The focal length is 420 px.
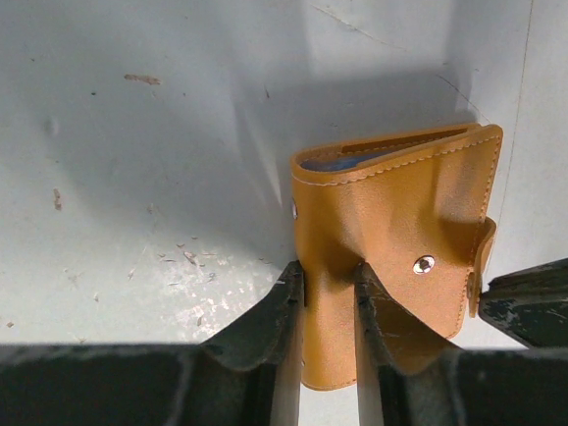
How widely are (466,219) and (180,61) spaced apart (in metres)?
0.108

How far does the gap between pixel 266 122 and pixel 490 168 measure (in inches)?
3.09

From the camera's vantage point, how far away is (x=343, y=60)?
0.381 ft

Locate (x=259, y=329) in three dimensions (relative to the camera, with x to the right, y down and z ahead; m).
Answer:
(-0.005, 0.024, 0.088)

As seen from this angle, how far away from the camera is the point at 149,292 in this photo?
0.137 meters

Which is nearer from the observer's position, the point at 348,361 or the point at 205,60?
the point at 205,60

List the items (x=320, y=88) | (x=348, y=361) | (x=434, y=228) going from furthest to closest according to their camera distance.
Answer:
(x=348, y=361)
(x=434, y=228)
(x=320, y=88)

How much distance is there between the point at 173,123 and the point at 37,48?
1.20 inches

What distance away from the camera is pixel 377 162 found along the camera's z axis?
0.386 ft

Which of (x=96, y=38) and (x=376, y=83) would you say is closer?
(x=96, y=38)

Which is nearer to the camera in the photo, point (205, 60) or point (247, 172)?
point (205, 60)

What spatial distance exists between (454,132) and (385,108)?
0.095ft

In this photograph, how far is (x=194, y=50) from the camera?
10.3 centimetres

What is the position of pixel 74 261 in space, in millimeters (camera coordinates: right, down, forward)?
(-57, 13, 122)

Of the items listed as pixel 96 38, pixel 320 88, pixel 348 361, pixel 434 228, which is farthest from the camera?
pixel 348 361

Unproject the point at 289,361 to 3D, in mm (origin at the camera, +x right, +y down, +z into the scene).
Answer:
(1, 24, 68)

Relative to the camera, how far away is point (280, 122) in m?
0.120

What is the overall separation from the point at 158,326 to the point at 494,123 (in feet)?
0.456

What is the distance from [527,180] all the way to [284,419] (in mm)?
159

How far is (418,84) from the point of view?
12.8cm

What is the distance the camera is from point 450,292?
16.8 centimetres

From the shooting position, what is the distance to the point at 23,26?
0.091 m

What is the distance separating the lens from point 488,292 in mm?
135
